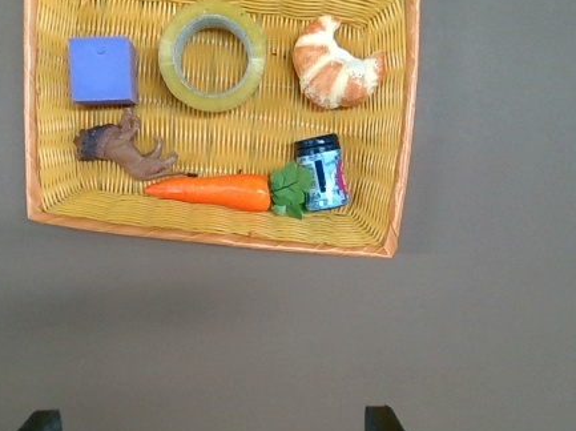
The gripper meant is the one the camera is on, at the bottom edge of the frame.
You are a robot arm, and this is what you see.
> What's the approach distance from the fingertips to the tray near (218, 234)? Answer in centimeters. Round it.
about 38cm
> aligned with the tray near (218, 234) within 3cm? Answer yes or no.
yes
